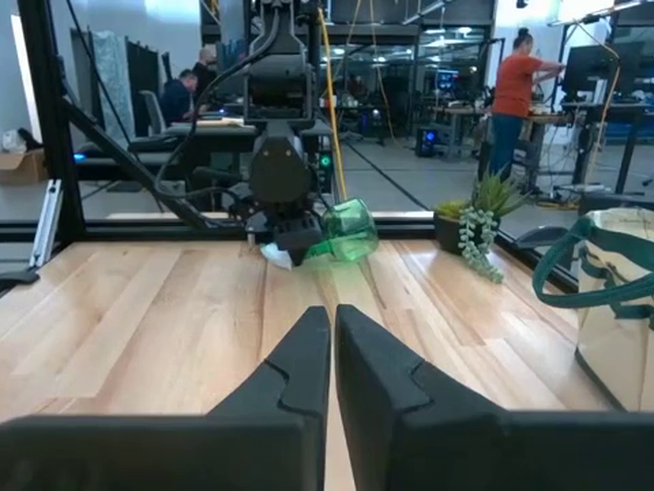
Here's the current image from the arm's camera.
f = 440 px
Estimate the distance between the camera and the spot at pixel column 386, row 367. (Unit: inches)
Seen from the camera, the spot at pixel column 386, row 367 lies at a depth of 2.9 inches.
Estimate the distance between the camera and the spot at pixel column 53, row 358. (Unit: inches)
Seen from the camera, the spot at pixel column 53, row 358 lies at a depth of 16.0 inches.
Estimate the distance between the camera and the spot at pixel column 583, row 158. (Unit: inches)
Seen from the camera, the spot at pixel column 583, row 158 lies at a depth of 186.0 inches.
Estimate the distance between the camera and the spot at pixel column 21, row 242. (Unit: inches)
Seen from the camera, the spot at pixel column 21, row 242 lies at a depth of 28.0 inches.
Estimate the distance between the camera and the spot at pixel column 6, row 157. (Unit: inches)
Seen from the camera, the spot at pixel column 6, row 157 lies at a depth of 199.8 inches.
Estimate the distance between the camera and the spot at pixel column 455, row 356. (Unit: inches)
Seen from the camera, the spot at pixel column 455, row 356 lies at a depth of 17.4 inches.
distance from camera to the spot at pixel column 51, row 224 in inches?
In this image, the depth of the spot at pixel column 51, row 224 is roughly 25.8 inches.
